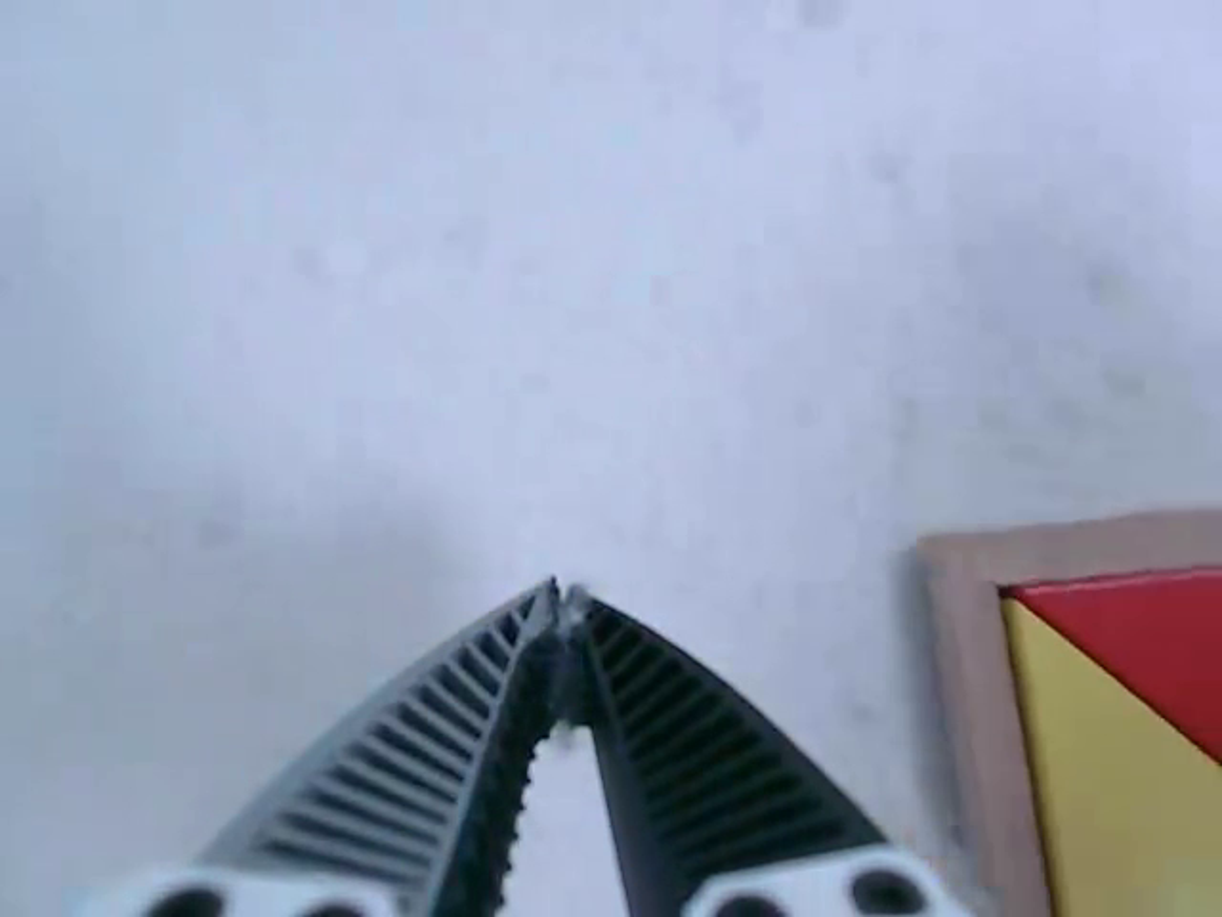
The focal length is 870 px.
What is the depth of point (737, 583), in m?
0.147
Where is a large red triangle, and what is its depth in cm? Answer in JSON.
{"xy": [1148, 625], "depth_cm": 14.1}
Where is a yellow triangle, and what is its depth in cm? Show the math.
Position in the image: (1131, 793)
Opposite edges: (1033, 771), (1191, 744)
Span in the image = √((1191 − 1033)² + (771 − 744)²) = 160 px
Actual span ≈ 2.7 cm
Depth = focal length × actual span / span in the image = 870 × 2.7 / 160 = 14.7 cm
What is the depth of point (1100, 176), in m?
0.157
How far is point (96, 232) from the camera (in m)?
0.152
